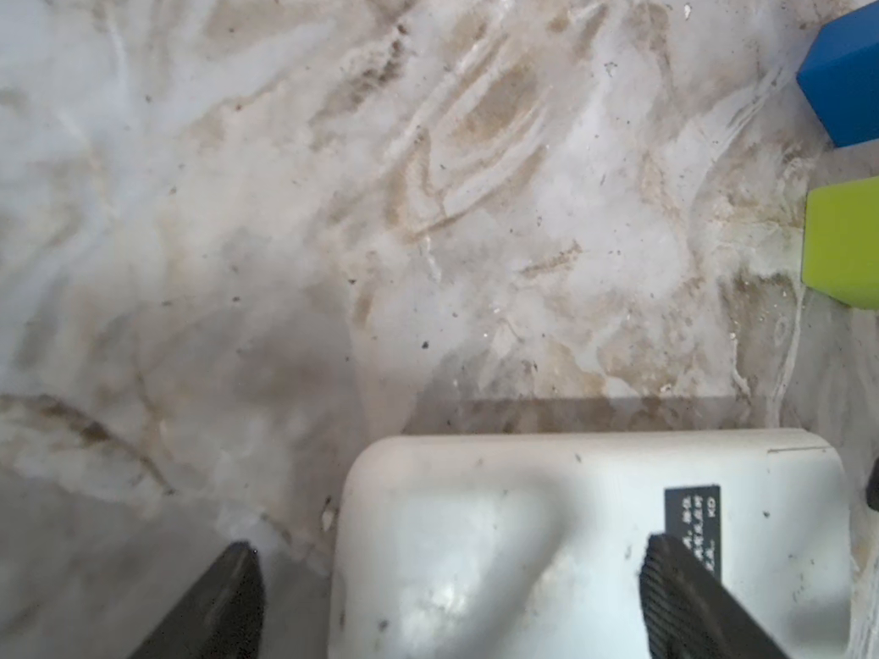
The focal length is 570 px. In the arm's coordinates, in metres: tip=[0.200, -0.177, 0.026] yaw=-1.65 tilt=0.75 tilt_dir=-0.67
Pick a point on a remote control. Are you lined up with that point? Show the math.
Remote control: pixel (527, 554)
Going straight down, the gripper lands at: (440, 578)
Gap right in the image ≈ 0.017 m
Gap up in the image ≈ 0.000 m
Image right, in the arm's axes = (cos(yaw), sin(yaw)) = (cos(-1.65), sin(-1.65)) = (-0.079, -0.997)
Image up, in the arm's axes = (-sin(yaw), cos(yaw)) = (0.997, -0.079)
Move = gap right * image right + gap up * image up = 0.017 * (-0.079, -0.997) + 0.000 * (0.997, -0.079) = (-0.001, -0.017) m
Target = tip + move = (0.200, -0.177) + (-0.001, -0.017) = (0.199, -0.194) m
Distance to move = sqrt((-0.001)^2 + (-0.017)^2) = 0.017 m
Lined up (within 0.02 m)? 0.017 < 0.02, so yes
